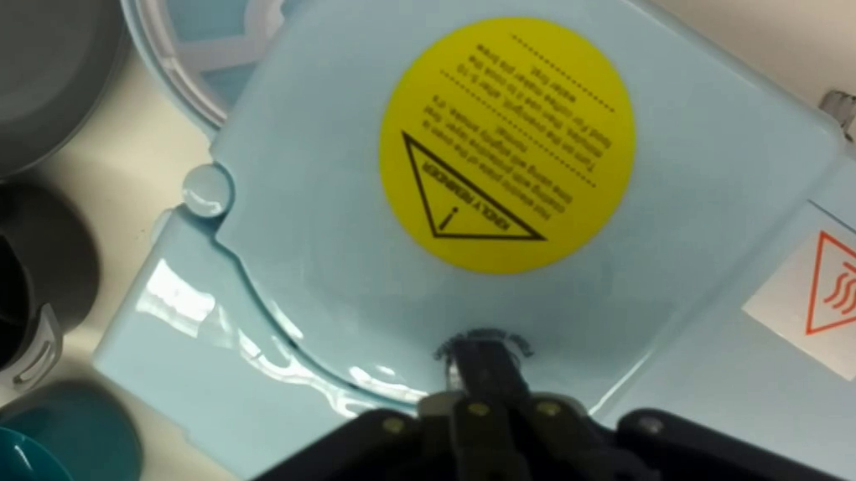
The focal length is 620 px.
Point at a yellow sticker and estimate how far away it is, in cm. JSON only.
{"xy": [508, 144], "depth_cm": 16.0}
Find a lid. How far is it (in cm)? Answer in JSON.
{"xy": [510, 296], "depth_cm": 17.0}
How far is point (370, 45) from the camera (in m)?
0.160
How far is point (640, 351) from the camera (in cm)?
17.2
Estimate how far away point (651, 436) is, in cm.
11.7
